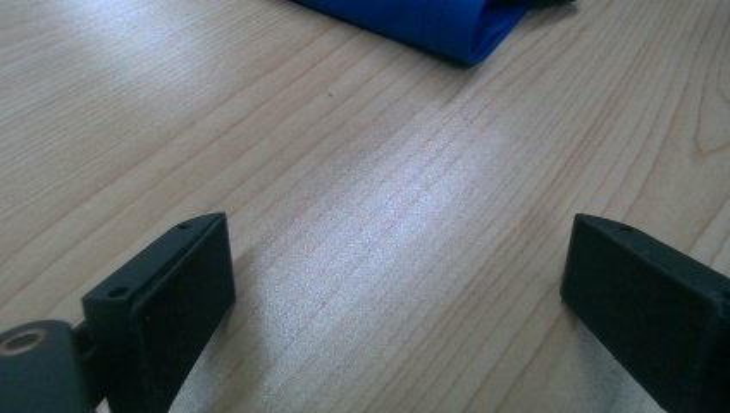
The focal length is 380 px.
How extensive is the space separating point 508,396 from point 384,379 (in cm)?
3.0

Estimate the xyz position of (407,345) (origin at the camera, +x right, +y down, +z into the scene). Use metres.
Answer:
(0.011, 0.035, 0.094)

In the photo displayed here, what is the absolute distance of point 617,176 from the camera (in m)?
0.116

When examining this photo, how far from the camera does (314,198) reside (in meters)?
0.113

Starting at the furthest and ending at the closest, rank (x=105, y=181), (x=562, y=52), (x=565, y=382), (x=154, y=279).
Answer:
(x=562, y=52) > (x=105, y=181) > (x=565, y=382) > (x=154, y=279)

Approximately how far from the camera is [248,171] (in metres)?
0.118

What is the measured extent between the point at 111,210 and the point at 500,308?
0.378 ft

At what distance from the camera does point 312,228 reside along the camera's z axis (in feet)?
0.356

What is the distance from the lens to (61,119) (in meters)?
0.128

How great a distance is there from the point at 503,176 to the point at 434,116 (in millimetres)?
31

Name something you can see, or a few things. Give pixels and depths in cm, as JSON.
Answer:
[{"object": "cloth", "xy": [431, 26], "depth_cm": 12.9}]

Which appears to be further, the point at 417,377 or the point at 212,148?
the point at 212,148

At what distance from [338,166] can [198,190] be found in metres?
0.044

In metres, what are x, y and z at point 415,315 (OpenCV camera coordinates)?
(0.013, 0.028, 0.097)

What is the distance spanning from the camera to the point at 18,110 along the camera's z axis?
130 mm

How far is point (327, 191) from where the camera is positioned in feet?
0.375

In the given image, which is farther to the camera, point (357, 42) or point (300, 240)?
point (357, 42)

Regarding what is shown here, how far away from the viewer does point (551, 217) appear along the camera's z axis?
4.32 inches
